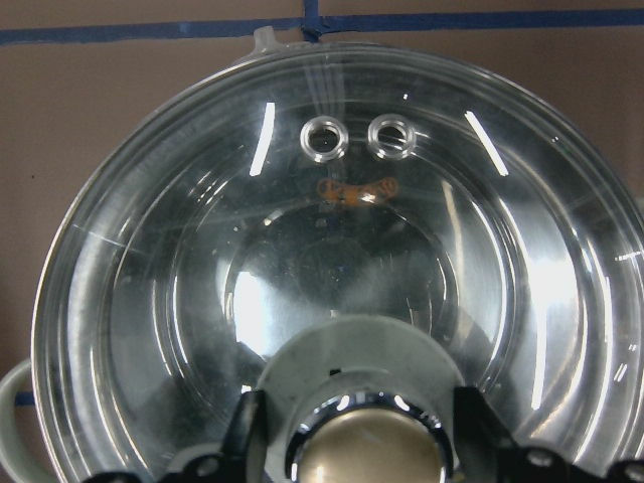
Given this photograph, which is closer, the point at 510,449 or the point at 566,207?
the point at 510,449

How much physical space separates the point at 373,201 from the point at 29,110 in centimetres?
22.5

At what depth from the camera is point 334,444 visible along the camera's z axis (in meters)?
0.119

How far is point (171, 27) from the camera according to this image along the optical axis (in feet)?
0.942

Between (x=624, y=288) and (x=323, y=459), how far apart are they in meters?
0.140

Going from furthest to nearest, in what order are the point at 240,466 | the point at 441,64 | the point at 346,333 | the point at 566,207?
the point at 566,207
the point at 441,64
the point at 346,333
the point at 240,466

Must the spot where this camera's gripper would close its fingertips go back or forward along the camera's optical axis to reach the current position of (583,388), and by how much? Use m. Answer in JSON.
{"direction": "forward", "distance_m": 0.041}

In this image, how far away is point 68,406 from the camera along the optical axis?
182mm

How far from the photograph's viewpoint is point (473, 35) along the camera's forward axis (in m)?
0.289

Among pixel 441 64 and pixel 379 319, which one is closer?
pixel 379 319

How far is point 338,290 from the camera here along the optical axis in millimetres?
271

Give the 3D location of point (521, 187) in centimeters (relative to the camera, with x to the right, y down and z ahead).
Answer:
(8.3, -2.3, 19.6)

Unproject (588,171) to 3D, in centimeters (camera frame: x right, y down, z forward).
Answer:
(9.7, -2.6, 17.2)

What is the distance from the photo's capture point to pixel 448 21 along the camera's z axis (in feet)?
0.943

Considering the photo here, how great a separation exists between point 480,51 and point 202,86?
19.8 centimetres

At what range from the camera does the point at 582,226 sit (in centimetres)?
18.4

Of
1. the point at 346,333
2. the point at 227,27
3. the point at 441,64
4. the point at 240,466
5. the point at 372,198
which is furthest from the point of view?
the point at 227,27

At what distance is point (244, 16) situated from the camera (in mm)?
287

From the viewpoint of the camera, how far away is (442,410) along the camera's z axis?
13.8 cm

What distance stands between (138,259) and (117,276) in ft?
0.042

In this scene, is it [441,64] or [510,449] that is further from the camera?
[441,64]

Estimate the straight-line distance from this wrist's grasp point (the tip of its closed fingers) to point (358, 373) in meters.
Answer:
0.036

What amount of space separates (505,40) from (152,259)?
0.244 metres

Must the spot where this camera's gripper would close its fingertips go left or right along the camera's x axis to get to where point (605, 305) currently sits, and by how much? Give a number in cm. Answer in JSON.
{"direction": "right", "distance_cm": 10.2}

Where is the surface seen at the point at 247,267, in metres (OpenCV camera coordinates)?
(-0.044, 0.015, 0.266)

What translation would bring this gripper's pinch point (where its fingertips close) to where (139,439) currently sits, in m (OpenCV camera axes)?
(-0.091, 0.027, 0.040)

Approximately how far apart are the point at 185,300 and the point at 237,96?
0.404 ft
